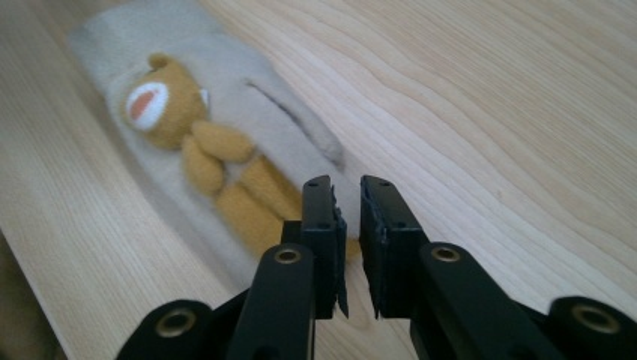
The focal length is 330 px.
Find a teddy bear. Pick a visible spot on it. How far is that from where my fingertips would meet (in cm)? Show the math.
Where the fingertips would meet: at (343, 198), depth ≈ 11.2 cm
Teddy bear: at (230, 173), depth ≈ 15.1 cm
Forward = object depth − fingertip depth = 15.1 − 11.2 = 3.9 cm
Right of the fingertips ≈ -4.9 cm
Down from the fingertips ≈ -1.0 cm
Total distance = √(forward² + right² + down²) = √(3.9² + (-4.9)² + (-1.0)²) = 6.3 cm
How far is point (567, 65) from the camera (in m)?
0.214
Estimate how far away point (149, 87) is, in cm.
15.0
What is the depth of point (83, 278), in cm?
17.0
